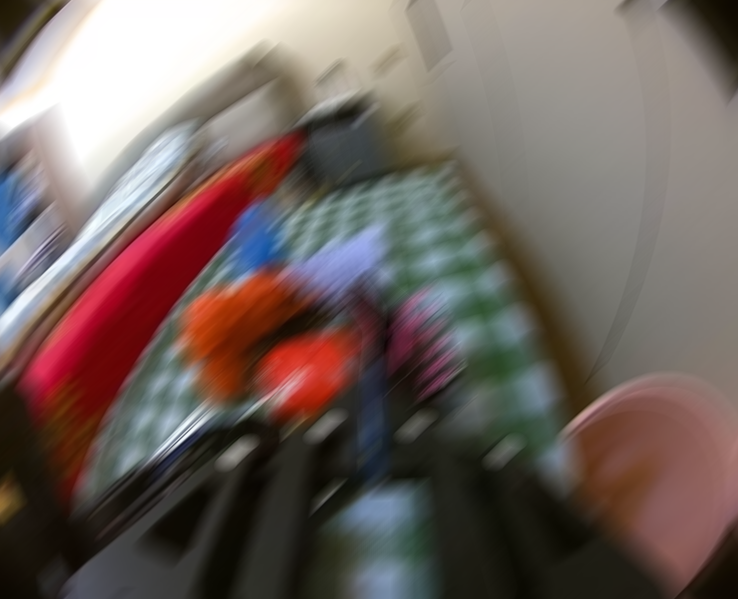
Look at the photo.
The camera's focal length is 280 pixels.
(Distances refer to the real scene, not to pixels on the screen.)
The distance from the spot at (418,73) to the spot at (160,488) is 63.4 inches.
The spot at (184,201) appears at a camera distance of 27.2 inches.
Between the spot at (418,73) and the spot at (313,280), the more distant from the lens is the spot at (418,73).
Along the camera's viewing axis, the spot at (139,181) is 32.8 inches out.
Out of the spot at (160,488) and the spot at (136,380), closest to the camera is the spot at (160,488).
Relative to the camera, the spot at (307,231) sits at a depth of 18.3 inches.
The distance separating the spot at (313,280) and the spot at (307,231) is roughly 9.6 inches.
